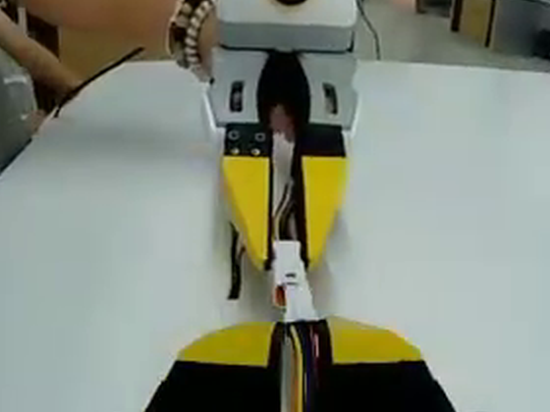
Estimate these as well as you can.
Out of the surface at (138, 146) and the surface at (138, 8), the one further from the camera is the surface at (138, 146).
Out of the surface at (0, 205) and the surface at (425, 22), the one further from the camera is the surface at (425, 22).
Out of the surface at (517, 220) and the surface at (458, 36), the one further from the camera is the surface at (458, 36).
